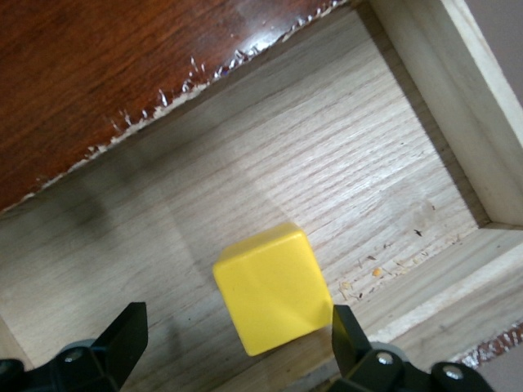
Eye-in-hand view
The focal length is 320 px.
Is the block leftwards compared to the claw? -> Nope.
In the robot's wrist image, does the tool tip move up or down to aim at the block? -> Up.
